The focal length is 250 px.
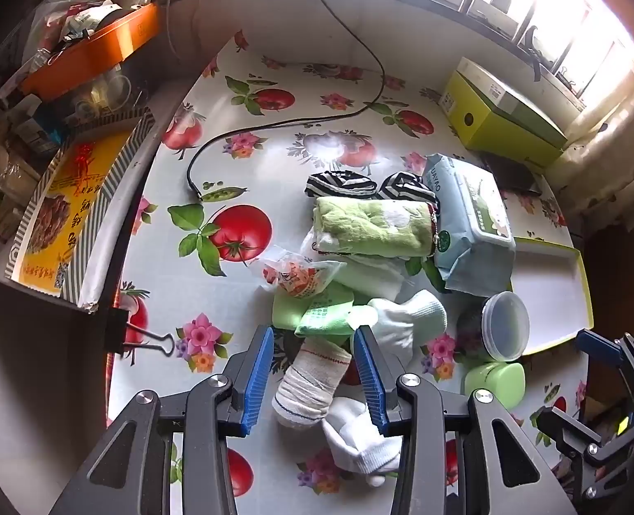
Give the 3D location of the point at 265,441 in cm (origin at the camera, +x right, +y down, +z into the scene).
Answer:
(-4.8, 17.1, 18.7)

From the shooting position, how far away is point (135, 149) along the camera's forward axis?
29.7 cm

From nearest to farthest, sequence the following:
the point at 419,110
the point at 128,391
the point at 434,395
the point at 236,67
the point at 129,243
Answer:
1. the point at 434,395
2. the point at 128,391
3. the point at 129,243
4. the point at 236,67
5. the point at 419,110

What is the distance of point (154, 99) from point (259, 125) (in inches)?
11.00

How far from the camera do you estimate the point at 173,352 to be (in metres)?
0.208

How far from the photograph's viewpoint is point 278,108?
1.145ft

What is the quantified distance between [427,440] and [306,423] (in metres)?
0.148

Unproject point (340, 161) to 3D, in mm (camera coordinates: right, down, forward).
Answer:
(31, -126, 314)

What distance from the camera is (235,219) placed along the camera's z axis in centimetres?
26.7

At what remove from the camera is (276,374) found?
0.214m

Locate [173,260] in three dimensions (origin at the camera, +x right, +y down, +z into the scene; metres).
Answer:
(-0.155, 0.002, 0.242)

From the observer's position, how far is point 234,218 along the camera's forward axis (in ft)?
0.877

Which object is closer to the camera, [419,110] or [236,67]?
[236,67]

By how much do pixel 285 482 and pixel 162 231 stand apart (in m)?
0.301

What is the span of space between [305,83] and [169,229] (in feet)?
1.155

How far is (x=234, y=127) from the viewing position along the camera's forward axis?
32.1cm

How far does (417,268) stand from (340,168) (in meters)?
0.155

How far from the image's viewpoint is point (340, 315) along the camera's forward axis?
0.185 meters

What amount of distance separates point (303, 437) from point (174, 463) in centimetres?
14.1

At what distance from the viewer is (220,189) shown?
0.915 feet

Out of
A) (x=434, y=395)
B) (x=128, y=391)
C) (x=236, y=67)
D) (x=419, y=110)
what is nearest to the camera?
(x=434, y=395)

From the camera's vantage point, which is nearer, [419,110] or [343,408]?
[343,408]

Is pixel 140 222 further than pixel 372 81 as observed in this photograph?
No
